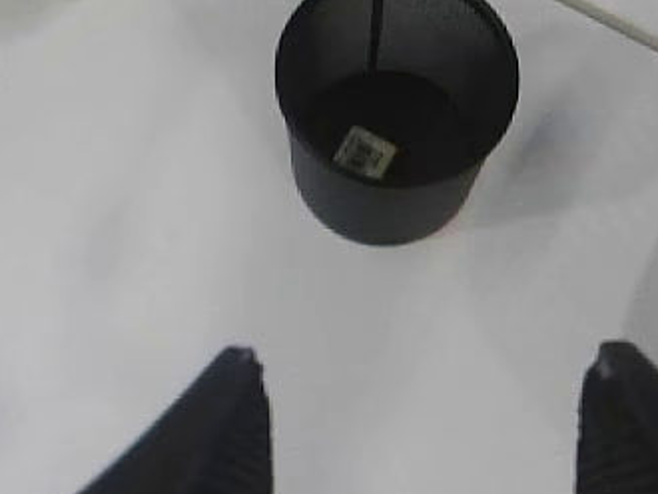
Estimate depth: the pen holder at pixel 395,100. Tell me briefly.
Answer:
Roughly 42.4 centimetres.
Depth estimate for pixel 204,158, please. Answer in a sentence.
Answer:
The depth is 42.9 centimetres.
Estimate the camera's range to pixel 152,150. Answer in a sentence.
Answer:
It's 43.0 centimetres away.
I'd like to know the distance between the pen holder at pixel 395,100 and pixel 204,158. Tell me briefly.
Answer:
Roughly 8.6 centimetres.
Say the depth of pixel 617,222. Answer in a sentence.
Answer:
It's roughly 41.9 centimetres from the lens.
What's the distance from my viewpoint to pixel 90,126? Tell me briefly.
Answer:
About 43.3 centimetres.
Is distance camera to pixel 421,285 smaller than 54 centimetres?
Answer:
yes
